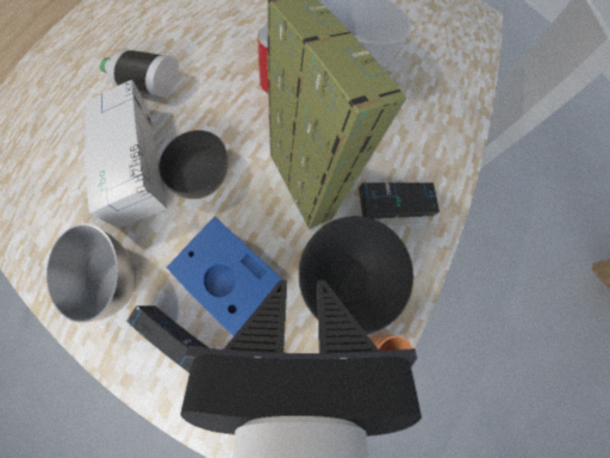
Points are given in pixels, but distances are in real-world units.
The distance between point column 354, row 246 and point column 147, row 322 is 26.6 cm.
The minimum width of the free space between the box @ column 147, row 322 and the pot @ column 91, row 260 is 2.1 cm.
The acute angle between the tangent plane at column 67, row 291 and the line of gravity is 9°.
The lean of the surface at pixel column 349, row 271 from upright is 90°.
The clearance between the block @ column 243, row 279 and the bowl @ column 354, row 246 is 1.3 cm.
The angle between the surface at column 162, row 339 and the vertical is 89°.
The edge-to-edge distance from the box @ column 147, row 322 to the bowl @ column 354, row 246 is 12.0 cm.
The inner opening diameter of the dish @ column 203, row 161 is 9.2 cm.
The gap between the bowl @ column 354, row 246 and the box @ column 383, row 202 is 3.5 cm.
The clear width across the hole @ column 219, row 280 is 3.6 cm.
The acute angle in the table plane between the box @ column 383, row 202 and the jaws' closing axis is 5°.
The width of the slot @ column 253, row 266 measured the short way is 1.2 cm.
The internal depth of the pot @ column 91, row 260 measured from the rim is 7.2 cm.
